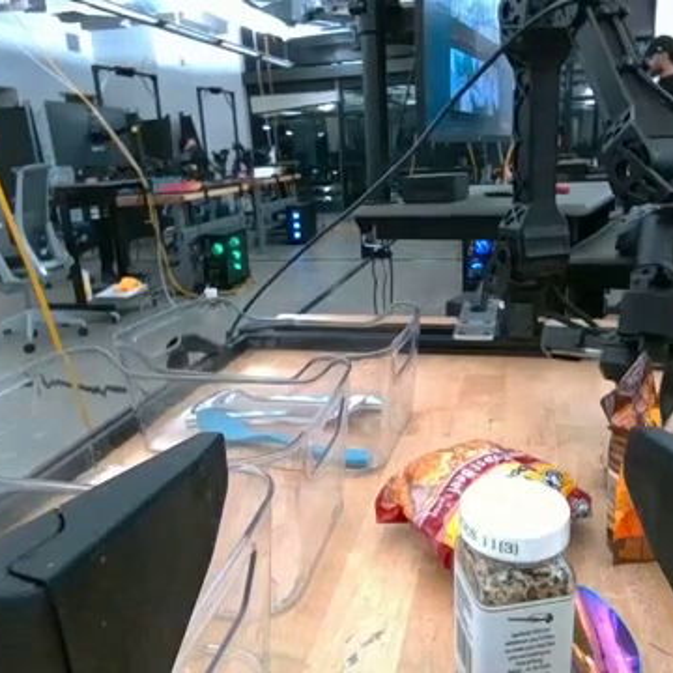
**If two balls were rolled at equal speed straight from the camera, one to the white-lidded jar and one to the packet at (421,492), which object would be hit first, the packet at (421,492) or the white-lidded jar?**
the white-lidded jar

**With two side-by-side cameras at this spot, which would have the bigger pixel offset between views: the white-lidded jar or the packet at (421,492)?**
the white-lidded jar

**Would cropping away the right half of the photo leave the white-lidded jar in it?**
no

